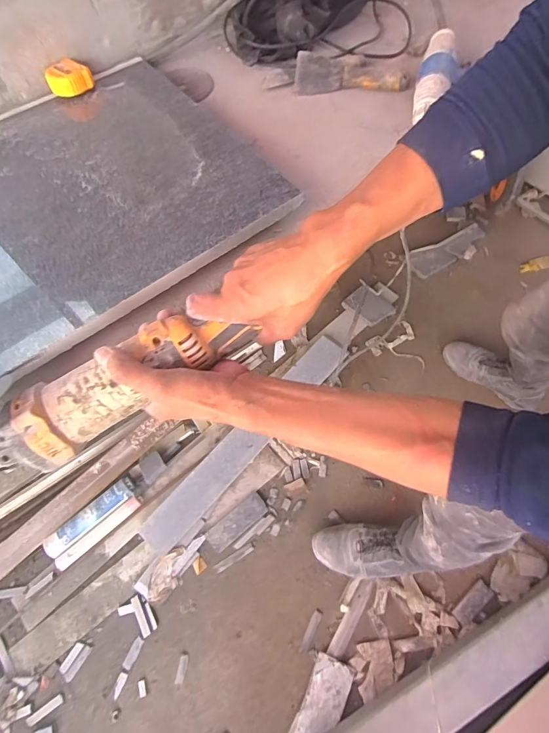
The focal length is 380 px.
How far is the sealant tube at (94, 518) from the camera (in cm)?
102.4
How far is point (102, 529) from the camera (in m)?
1.006
